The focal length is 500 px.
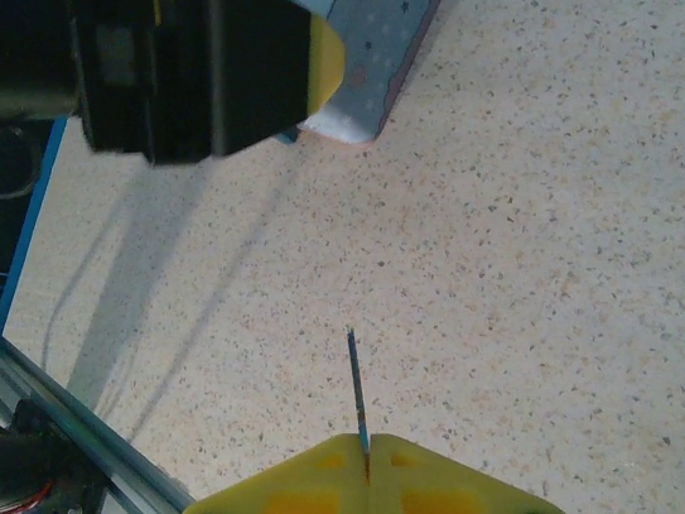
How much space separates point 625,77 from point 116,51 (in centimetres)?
21.2

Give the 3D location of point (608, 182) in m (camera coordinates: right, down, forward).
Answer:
(0.120, -0.033, 0.217)

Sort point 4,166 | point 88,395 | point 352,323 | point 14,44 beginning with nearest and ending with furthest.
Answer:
1. point 14,44
2. point 352,323
3. point 88,395
4. point 4,166

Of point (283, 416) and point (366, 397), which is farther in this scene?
point (283, 416)

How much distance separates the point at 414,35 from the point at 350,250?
13.5 cm

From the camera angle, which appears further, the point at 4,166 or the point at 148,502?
the point at 4,166

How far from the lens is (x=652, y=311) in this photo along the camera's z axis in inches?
7.67

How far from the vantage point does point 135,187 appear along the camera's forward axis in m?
0.50

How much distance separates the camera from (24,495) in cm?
43.7

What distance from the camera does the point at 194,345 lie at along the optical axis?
38.3 cm

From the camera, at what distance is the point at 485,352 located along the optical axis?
0.773 feet

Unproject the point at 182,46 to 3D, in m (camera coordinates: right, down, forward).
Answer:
(-0.049, -0.065, 0.155)

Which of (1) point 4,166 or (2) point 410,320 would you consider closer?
(2) point 410,320

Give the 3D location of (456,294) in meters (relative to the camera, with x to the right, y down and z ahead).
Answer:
(0.059, 0.020, 0.253)

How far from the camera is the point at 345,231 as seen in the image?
311 mm

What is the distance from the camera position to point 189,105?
0.17 m

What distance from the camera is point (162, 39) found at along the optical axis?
15.5 centimetres

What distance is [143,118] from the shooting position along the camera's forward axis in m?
0.17

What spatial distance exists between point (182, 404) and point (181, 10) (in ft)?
0.99

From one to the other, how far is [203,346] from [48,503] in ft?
0.80

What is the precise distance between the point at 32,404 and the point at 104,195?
0.773 feet

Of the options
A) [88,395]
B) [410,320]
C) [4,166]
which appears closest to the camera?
[410,320]

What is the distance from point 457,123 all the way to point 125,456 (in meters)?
0.37
